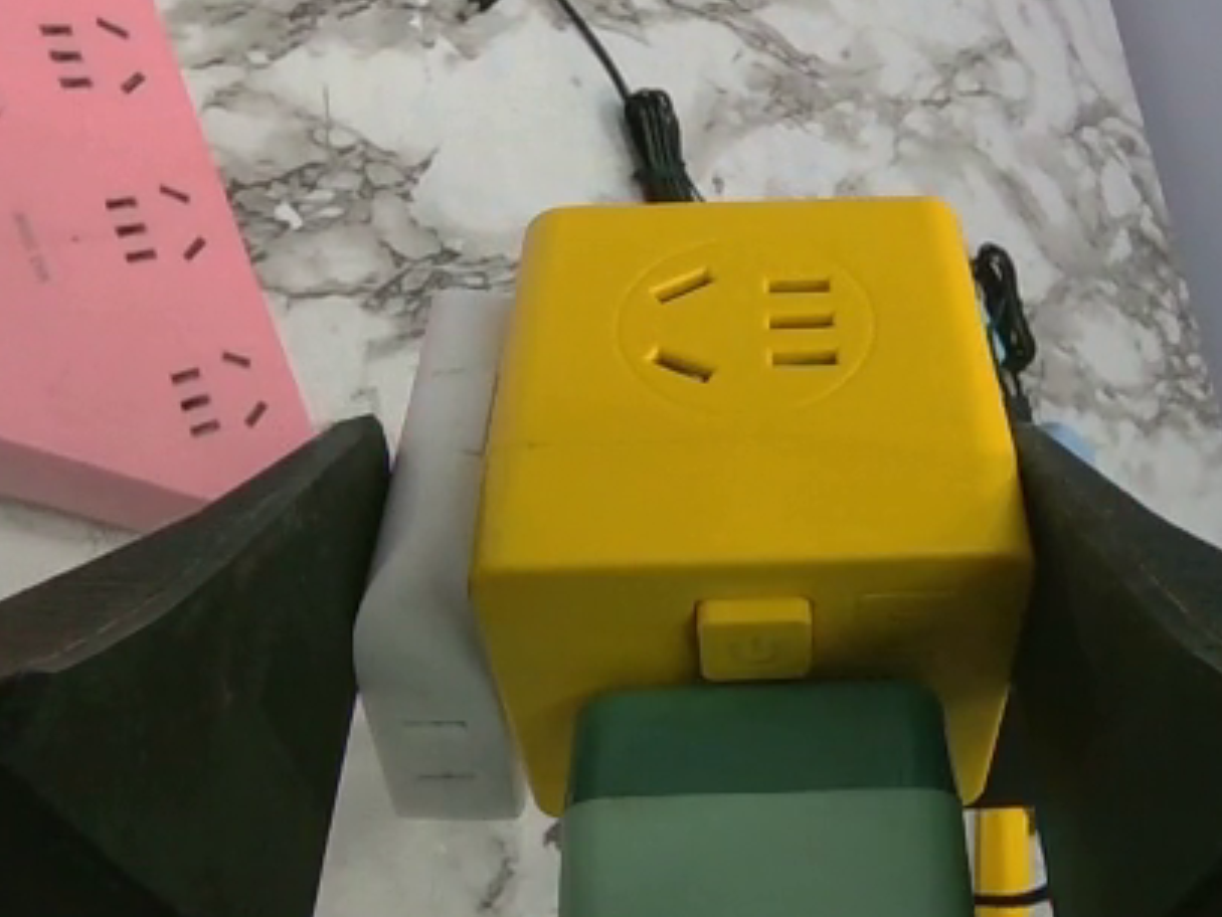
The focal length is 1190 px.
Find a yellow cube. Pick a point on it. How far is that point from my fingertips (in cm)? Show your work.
Where the fingertips would meet: at (689, 451), depth ~ 14.9 cm
Yellow cube: at (749, 453), depth ~ 12.6 cm
Forward = object depth - fingertip depth = 12.6 - 14.9 = -2.3 cm
Right of the fingertips ~ 0.7 cm
Down from the fingertips ~ -0.3 cm
Straight-line distance = sqrt(forward**2 + right**2 + down**2) = sqrt((-2.3)**2 + 0.7**2 + (-0.3)**2) = 2.4 cm
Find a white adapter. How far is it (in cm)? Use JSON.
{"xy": [426, 686], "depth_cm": 12.9}
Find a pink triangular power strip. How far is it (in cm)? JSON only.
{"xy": [19, 309], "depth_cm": 24.0}
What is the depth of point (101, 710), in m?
0.080
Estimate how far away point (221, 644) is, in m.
0.098
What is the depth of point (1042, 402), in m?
0.621
